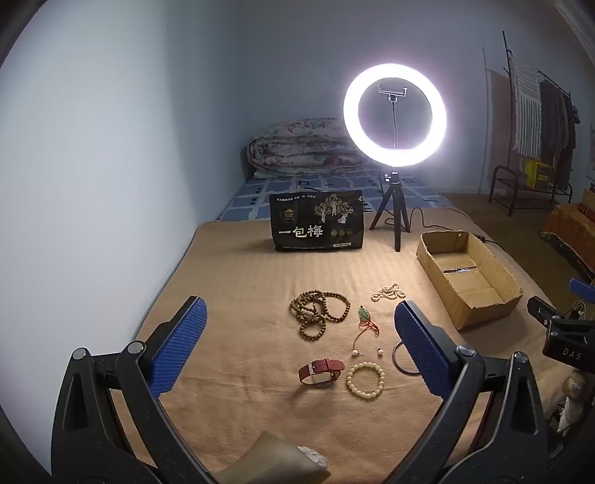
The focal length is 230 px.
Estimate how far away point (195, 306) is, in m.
0.099
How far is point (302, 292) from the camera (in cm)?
46.8
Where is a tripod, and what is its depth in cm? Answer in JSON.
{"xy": [395, 192], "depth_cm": 56.3}
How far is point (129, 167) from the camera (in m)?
0.392
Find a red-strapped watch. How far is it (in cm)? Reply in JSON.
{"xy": [317, 372], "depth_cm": 26.1}
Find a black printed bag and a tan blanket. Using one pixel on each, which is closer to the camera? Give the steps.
Black printed bag: at (306, 220), depth ≈ 58.4 cm
Tan blanket: at (238, 387), depth ≈ 28.6 cm
Comparison: 28.6 < 58.4
Closer to the camera: tan blanket
